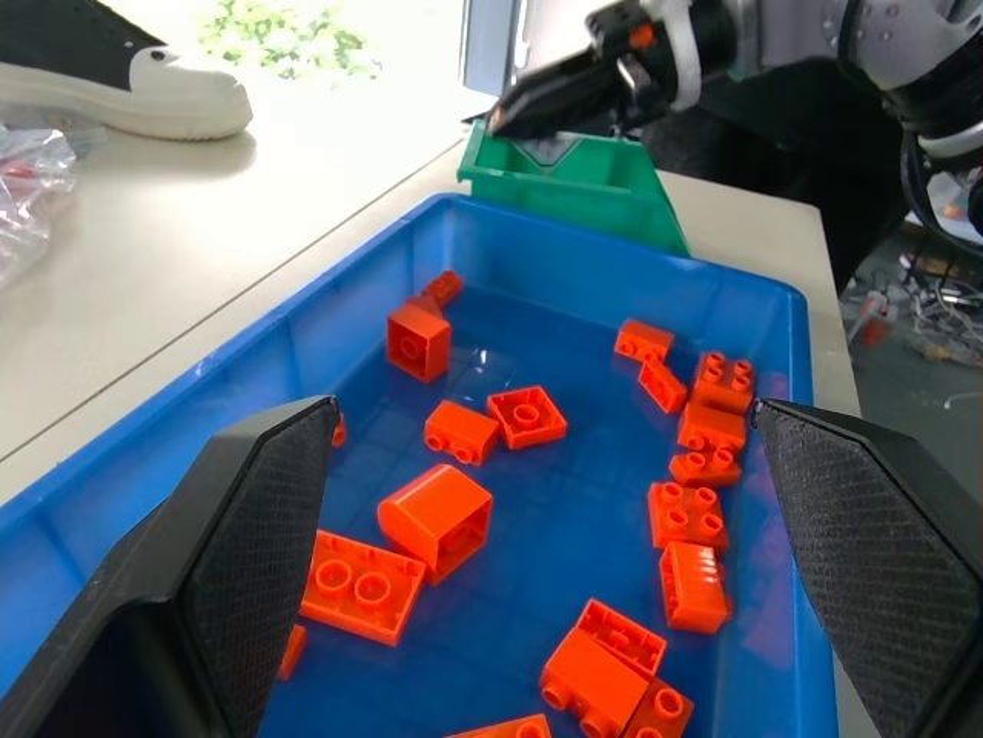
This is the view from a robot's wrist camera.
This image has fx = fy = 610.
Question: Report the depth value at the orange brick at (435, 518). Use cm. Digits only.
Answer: 21.4

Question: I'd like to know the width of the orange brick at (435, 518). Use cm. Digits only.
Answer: 3.6

